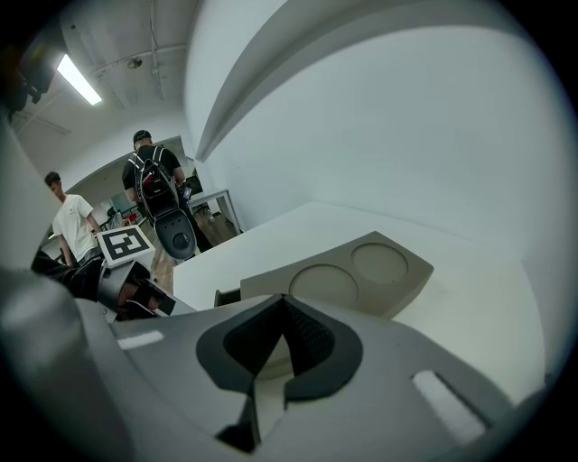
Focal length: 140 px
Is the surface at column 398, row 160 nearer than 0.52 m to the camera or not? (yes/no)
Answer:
Yes.
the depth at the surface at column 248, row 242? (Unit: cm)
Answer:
40.6
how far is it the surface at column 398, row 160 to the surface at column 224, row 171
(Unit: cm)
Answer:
178.6
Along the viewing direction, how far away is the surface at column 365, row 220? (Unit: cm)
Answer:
38.4
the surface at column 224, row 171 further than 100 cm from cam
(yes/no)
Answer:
Yes.
